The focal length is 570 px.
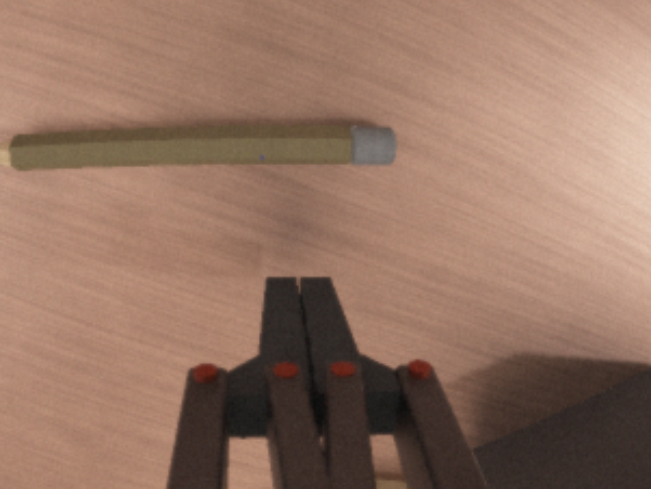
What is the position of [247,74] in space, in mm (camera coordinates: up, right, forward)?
(45, -20, 146)

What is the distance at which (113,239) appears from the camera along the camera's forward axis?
159 mm

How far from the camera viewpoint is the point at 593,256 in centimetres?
17.6

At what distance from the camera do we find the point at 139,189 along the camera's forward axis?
0.506 feet

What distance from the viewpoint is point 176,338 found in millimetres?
173

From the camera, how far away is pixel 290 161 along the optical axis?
0.485ft

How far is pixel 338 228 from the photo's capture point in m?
0.164

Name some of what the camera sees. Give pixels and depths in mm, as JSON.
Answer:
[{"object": "pencil", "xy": [197, 148], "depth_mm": 142}]

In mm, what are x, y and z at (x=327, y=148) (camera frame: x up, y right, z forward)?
(25, 1, 145)

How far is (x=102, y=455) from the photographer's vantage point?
18.9 cm

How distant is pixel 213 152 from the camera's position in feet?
0.469
